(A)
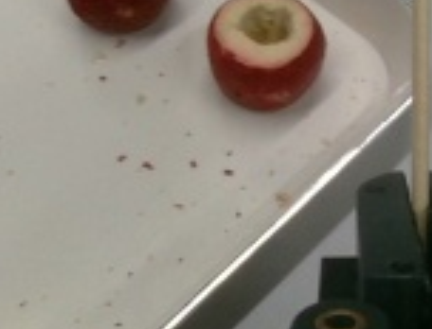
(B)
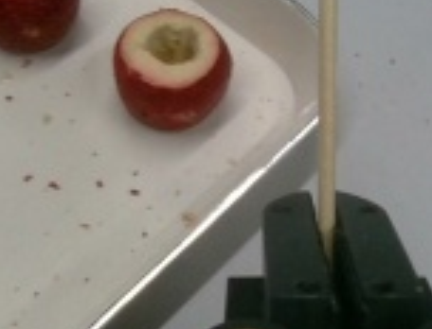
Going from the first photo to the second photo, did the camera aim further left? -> no
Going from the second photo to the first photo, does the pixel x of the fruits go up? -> yes
